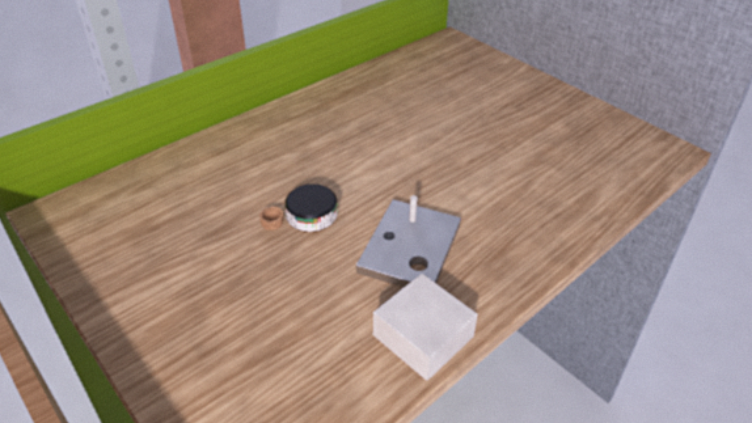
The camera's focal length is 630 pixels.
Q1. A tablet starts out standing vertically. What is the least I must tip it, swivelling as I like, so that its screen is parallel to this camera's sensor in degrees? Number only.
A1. 43

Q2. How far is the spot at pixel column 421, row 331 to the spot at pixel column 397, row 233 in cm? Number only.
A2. 21

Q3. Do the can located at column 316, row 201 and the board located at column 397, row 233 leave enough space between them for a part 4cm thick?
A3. yes

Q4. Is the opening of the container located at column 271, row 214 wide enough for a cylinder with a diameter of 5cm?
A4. no

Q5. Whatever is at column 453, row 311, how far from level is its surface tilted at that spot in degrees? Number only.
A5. 0

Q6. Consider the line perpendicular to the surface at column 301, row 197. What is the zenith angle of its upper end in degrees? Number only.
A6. 0

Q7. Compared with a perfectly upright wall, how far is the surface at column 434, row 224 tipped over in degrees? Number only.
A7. 90

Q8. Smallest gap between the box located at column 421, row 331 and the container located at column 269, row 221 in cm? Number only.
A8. 25

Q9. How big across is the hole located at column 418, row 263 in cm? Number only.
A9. 3

